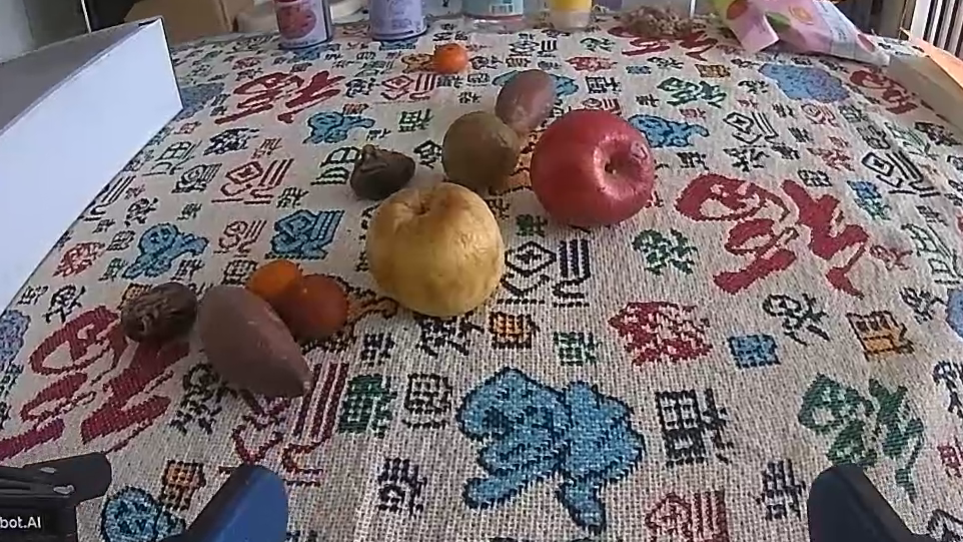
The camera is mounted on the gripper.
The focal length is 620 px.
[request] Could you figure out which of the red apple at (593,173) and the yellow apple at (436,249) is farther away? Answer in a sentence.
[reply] It's the red apple.
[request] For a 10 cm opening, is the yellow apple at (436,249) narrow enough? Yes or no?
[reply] yes
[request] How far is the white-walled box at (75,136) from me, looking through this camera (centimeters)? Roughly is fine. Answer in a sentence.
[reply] I'd estimate 36 cm.
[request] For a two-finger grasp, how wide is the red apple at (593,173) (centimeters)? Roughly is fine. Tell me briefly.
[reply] Maybe 7 cm.
